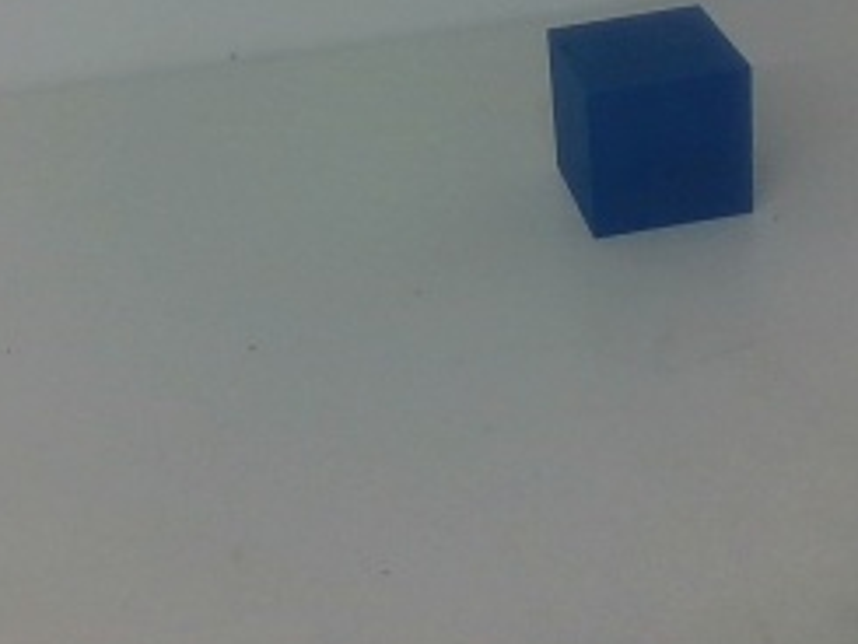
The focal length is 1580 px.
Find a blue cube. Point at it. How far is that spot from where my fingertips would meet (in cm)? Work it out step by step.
Where the fingertips would meet: at (424, 532), depth ≈ 11.9 cm
Blue cube: at (649, 71), depth ≈ 47.3 cm
Ahead = object depth − fingertip depth = 47.3 − 11.9 = 35.4 cm
Right of the fingertips ≈ 7.8 cm
Down from the fingertips ≈ -5.2 cm
Straight-line distance = √(ahead² + right² + down²) = √(35.4² + 7.8² + (-5.2)²) = 36.6 cm
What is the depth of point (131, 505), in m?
0.412
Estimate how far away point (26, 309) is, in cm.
50.7
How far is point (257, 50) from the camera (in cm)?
66.0
